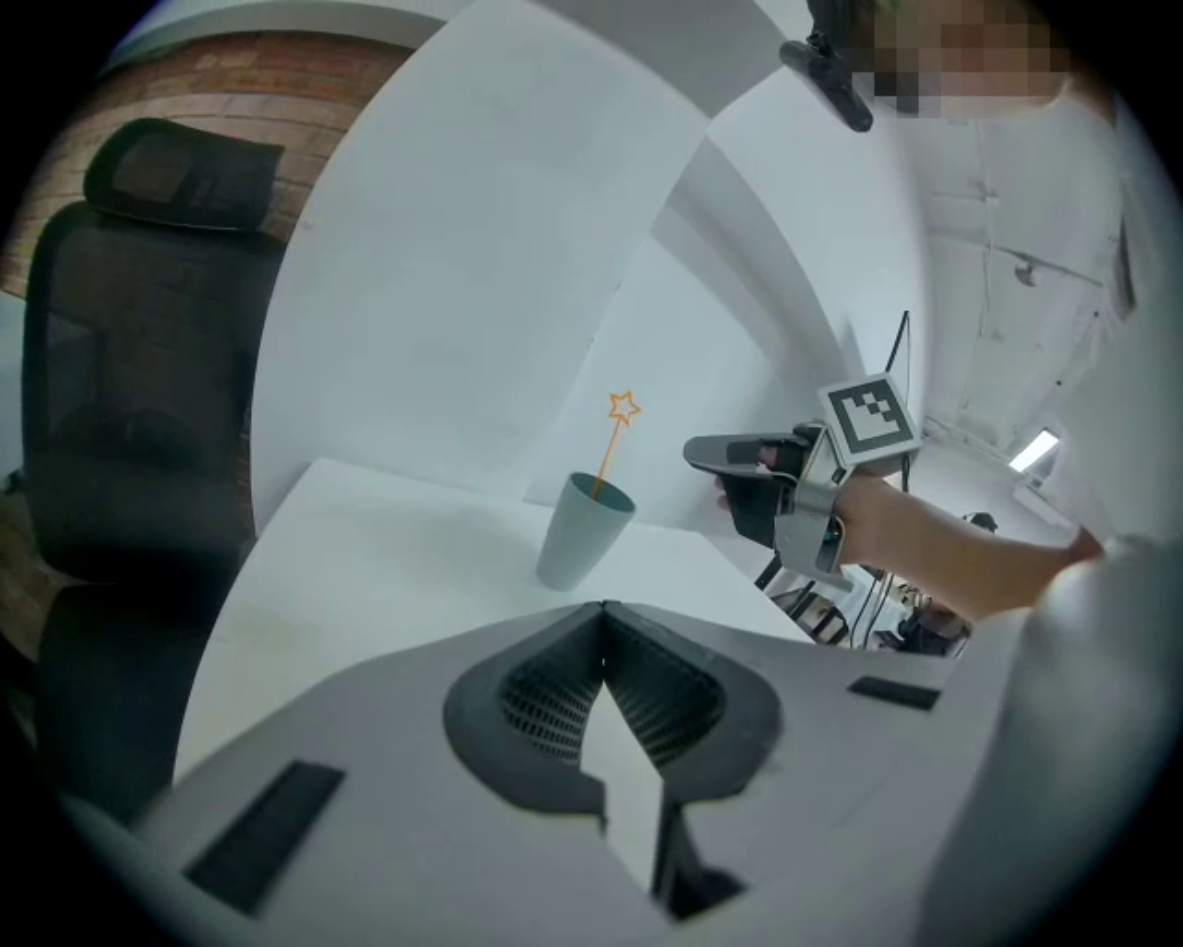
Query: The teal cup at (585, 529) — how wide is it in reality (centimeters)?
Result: 6.6 cm.
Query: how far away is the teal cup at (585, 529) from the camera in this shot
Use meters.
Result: 0.259 m.
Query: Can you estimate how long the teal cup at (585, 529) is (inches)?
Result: 5.3 in.
